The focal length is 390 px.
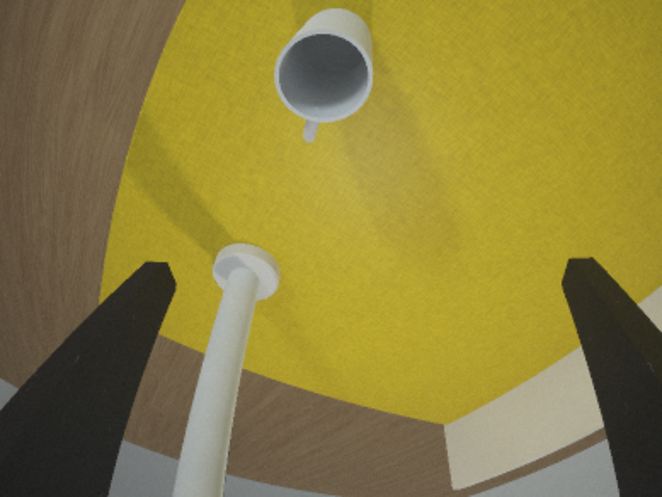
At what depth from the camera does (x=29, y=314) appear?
2.034 meters

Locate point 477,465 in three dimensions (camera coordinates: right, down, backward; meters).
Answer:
(0.300, 0.482, -0.721)

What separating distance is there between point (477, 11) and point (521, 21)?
0.044 m

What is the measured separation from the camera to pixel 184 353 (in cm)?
206.6

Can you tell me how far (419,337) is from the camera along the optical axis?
606 millimetres

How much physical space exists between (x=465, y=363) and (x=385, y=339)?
17.3cm

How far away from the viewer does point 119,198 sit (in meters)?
0.453

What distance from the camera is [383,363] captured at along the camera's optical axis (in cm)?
66.2

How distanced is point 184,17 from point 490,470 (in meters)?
0.910

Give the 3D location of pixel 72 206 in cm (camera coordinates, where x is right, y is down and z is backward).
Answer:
(-110.9, -15.5, -141.2)

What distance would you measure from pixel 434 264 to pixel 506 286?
12.2 centimetres

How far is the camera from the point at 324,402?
92.61 inches

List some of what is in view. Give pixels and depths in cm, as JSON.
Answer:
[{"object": "mug", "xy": [325, 68], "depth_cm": 33.2}]

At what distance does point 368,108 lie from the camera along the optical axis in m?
0.359

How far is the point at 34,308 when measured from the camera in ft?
6.500
